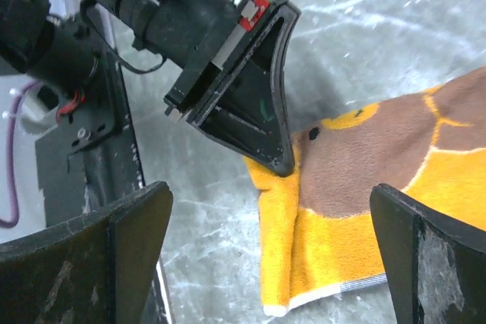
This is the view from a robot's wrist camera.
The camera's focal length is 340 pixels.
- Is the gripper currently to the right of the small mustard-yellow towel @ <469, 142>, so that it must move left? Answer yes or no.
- no
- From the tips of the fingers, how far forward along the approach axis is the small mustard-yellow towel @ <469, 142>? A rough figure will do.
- About 7 cm along the axis.
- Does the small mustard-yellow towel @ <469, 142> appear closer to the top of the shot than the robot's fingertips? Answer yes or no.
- Yes.
